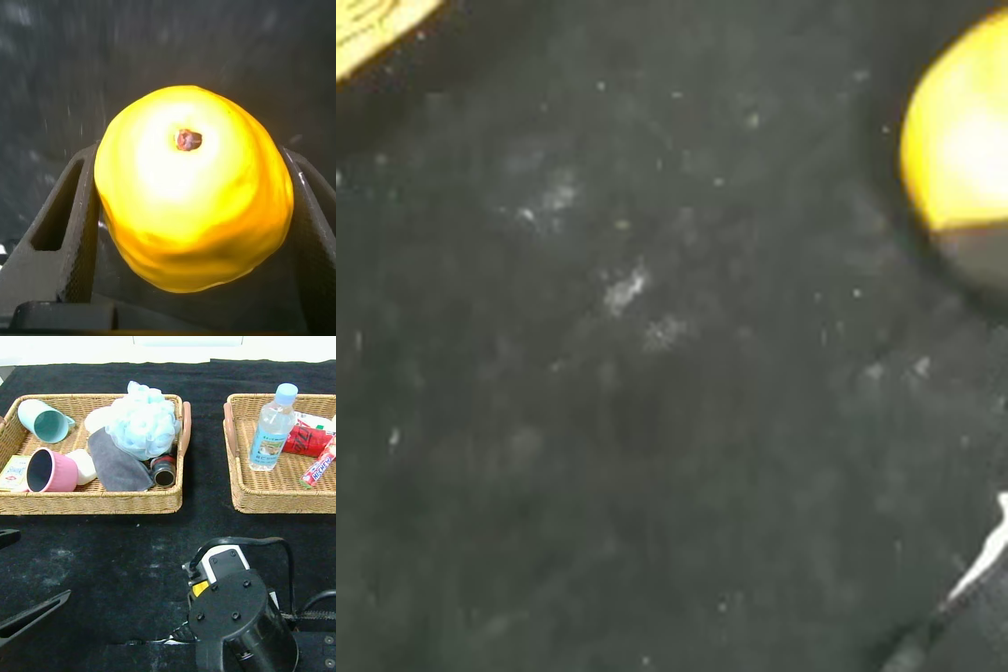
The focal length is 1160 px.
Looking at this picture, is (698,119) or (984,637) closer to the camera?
(984,637)

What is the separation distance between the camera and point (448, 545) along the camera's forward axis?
0.922 ft

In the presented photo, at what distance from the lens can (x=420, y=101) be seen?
338 mm

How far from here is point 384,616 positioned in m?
0.27

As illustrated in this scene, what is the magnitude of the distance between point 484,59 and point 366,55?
0.04 meters

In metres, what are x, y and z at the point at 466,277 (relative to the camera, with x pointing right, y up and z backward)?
(-0.057, 0.016, -0.315)

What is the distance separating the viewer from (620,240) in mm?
328

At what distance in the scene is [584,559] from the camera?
11.25 inches

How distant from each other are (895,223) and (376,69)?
0.16 m

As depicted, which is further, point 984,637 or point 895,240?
point 895,240

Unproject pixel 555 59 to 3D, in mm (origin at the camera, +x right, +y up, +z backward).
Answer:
(-36, 84, -352)

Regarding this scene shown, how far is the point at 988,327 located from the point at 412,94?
0.581 ft

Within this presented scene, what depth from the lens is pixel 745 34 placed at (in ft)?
1.21

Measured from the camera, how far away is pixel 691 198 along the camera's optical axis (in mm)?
338

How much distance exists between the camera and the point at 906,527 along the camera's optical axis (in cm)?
30.4

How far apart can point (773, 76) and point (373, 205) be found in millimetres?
128

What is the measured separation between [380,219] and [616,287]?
69 millimetres

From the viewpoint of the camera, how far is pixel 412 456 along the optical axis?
290 millimetres

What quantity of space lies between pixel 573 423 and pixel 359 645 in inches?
3.10

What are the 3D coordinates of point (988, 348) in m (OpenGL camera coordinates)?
(0.085, -0.004, -0.331)
